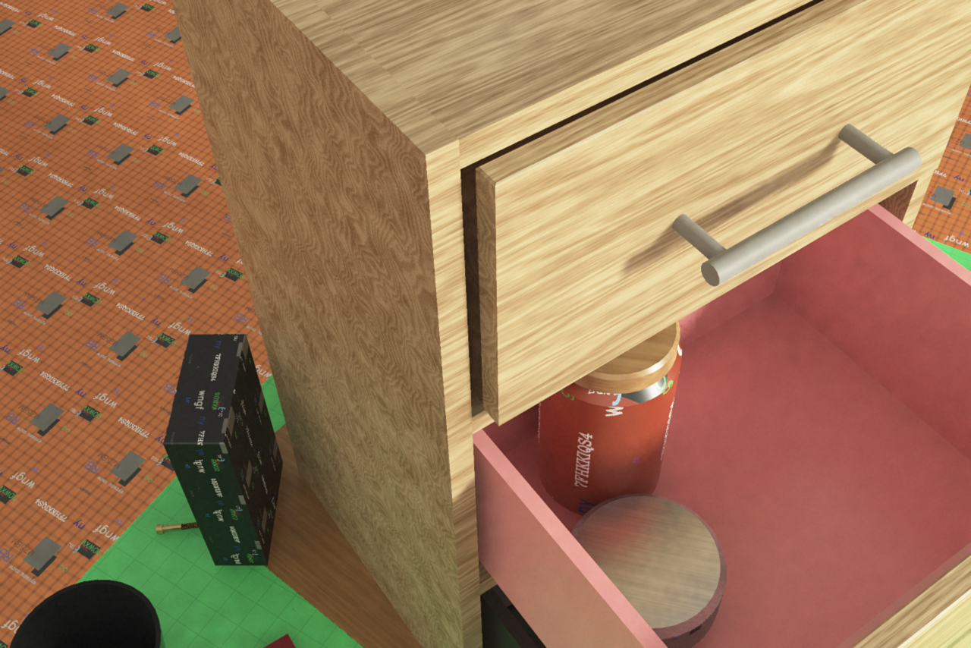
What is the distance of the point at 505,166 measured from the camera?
0.383m

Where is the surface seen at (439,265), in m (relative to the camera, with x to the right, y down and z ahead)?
(-0.017, -0.021, 0.407)

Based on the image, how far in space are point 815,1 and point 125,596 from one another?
544 mm

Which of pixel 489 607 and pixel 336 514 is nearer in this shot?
pixel 489 607

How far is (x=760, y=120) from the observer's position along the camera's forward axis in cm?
45.2

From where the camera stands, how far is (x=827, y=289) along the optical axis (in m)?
0.696

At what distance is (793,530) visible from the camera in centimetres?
63.0

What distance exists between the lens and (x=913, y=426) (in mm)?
674

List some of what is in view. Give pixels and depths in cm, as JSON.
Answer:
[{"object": "box", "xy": [225, 448], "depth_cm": 69.8}, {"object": "can", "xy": [658, 562], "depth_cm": 57.9}]

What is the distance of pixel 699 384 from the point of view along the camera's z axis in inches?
27.46

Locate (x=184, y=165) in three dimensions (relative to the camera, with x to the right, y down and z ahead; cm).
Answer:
(-59.9, -31.7, 220.2)

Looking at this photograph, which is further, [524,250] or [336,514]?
[336,514]

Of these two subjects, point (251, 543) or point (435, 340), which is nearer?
point (435, 340)

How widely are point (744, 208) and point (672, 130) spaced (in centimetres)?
8.8

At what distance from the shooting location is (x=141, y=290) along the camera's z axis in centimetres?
198.6

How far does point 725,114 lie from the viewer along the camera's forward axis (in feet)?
1.422

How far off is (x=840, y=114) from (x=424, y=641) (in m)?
0.455

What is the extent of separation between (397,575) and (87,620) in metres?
0.203
